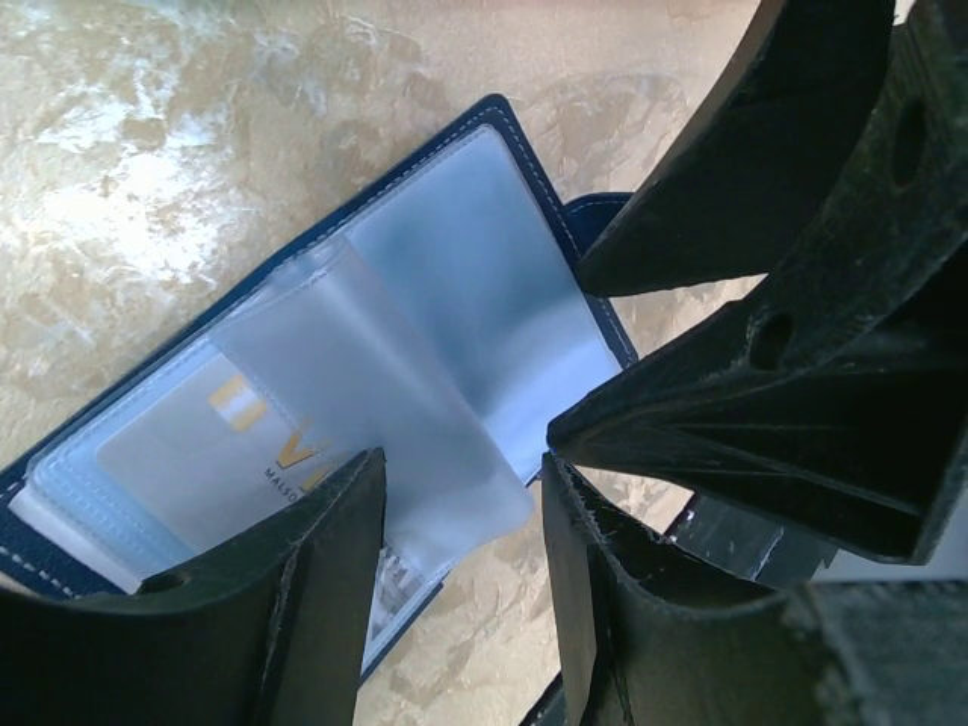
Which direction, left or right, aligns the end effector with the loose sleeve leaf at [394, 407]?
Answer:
left
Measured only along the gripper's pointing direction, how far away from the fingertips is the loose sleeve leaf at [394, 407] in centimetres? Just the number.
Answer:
1.1
